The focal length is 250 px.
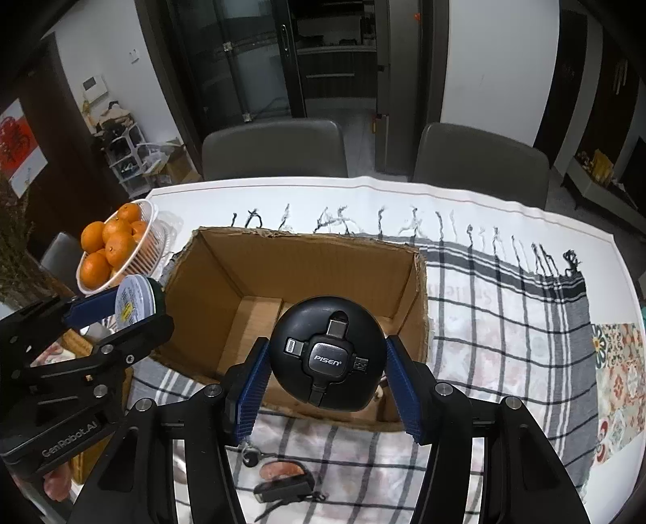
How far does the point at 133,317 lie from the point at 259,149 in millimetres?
512

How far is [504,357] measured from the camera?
27.3 centimetres

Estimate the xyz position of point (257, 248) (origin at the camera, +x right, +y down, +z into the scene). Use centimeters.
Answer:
(-7.1, -3.0, 24.9)

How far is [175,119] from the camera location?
44.69 inches

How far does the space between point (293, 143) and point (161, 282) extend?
0.397m

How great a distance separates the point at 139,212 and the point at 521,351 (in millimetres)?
795

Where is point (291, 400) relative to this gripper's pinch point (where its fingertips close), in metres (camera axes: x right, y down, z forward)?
(-0.043, 0.112, 0.143)

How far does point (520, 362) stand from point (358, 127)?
97.36 inches

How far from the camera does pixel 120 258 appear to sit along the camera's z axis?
0.329 meters

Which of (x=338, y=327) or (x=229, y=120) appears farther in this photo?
(x=229, y=120)

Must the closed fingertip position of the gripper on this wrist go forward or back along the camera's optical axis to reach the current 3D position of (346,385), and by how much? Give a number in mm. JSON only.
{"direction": "back", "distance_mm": 29}

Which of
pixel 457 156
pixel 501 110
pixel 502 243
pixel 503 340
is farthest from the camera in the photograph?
pixel 501 110

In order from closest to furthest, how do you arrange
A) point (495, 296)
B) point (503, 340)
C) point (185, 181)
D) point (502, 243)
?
point (503, 340) → point (495, 296) → point (502, 243) → point (185, 181)

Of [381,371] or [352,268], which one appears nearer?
[381,371]

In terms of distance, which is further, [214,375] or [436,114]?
[436,114]

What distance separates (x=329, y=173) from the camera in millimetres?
509

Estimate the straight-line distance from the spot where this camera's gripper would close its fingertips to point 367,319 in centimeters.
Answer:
3.3

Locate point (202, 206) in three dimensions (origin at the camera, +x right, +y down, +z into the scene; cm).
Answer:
(-28.6, -16.6, 50.9)

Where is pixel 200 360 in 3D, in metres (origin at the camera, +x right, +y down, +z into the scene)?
(-0.154, 0.101, 0.265)

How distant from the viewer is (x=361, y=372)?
10.2cm

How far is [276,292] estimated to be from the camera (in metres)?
0.327

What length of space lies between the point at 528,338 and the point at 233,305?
448 millimetres

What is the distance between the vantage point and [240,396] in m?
0.071

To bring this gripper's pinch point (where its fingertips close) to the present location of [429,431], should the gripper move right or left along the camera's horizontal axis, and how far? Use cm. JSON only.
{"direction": "right", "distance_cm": 2.9}

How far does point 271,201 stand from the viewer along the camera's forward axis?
1.582 feet

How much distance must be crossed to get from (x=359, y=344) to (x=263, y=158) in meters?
0.542

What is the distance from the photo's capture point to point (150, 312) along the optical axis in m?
0.116
